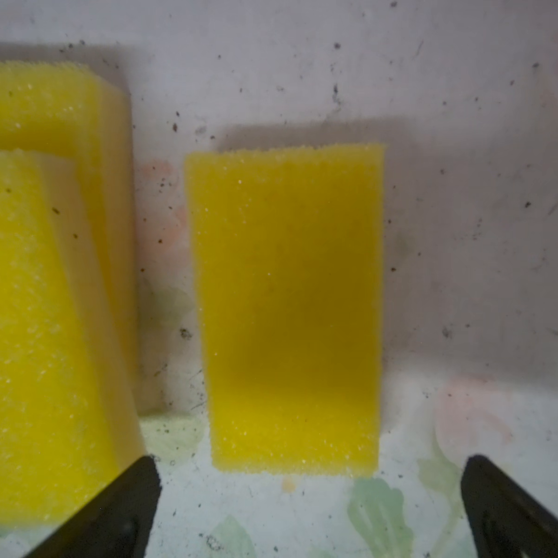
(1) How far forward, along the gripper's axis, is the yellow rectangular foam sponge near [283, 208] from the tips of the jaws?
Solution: 4.2 cm.
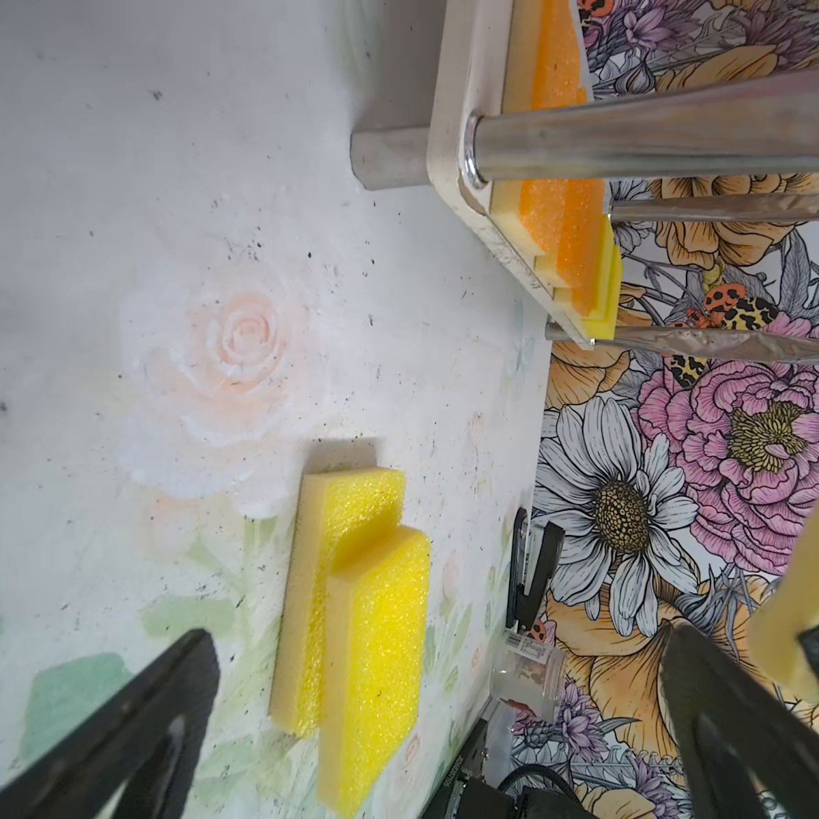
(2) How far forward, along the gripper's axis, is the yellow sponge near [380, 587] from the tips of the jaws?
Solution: 9.7 cm.
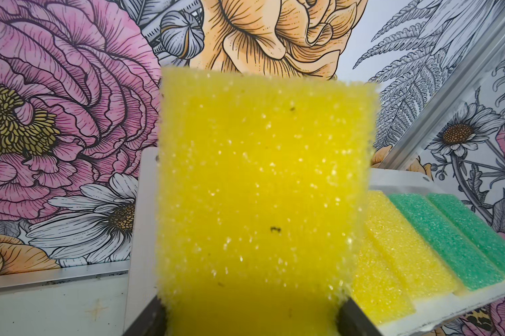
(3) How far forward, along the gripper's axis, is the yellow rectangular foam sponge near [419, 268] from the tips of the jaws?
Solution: 8.7 cm.
